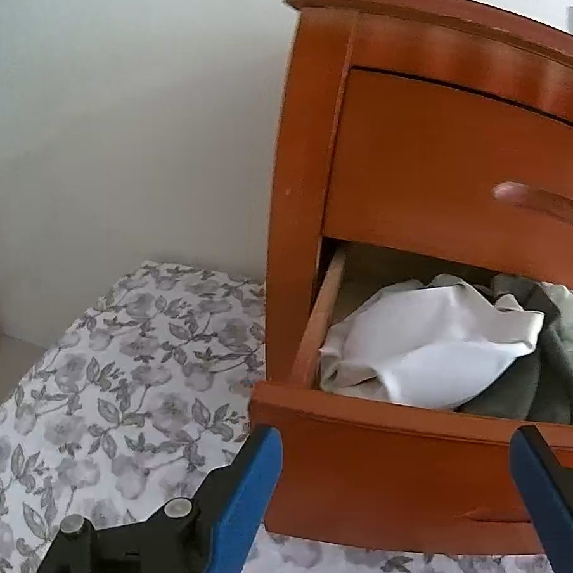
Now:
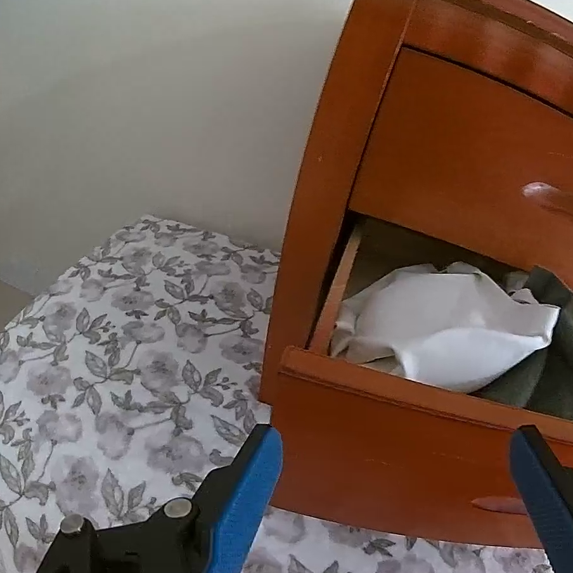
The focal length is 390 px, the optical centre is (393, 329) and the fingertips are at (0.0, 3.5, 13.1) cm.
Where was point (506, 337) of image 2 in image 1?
[487, 348]
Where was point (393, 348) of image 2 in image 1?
[375, 369]
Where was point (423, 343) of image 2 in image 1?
[401, 362]
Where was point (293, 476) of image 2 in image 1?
[288, 503]
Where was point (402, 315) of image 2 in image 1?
[383, 336]
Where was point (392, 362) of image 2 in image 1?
[375, 383]
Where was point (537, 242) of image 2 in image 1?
[516, 243]
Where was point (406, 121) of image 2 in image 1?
[366, 141]
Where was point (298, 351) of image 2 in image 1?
[271, 386]
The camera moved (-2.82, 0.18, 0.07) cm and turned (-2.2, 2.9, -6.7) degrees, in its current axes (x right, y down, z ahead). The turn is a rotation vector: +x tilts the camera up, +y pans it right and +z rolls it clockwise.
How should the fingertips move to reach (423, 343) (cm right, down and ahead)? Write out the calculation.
In image 1: (401, 362)
Lens distortion: small
With the camera's turn undone = (401, 362) rotated by (2.2, -2.9, 6.7) degrees = (378, 347)
Shift in x = 378 − 423 = -45 px
Pixels from centre = 378 − 393 = -15 px
Depth = (focal length × move right − pixels from centre × move ahead) ÷ shift = (390 × (-2.82) − (-15) × 0.07) ÷ (-45) = (-1099.8 − (-1.05)) ÷ (-45) = -1098.75 ÷ (-45) = 24.4 cm
Right of the camera = (x − centre x) × depth ÷ focal length = (423 − 393) × 24.4 ÷ 390 = 1.9 cm
Down from the camera = (y − centre y) × depth ÷ focal length = (343 − 329) × 24.4 ÷ 390 = 0.9 cm
From the fingertips = (right, down, depth) − fingertips = (1.9, 0.9, 24.4) − (0.0, 3.5, 13.1) = (1.9, -2.6, 11.3) cm
Would the fingertips close on that exact spot? no
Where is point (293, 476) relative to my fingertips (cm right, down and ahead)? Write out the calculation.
In image 1: (288, 503)
Lens distortion: too large to triangulate
Depth by eye ≈ 22.9 cm
Right of the camera ≈ -6.4 cm
Down from the camera ≈ 9.3 cm
From the fingertips = (right, down, depth) − fingertips = (-6.4, 9.3, 22.9) − (0.0, 3.5, 13.1) = (-6.4, 5.8, 9.8) cm
Would the fingertips close on that exact spot? no
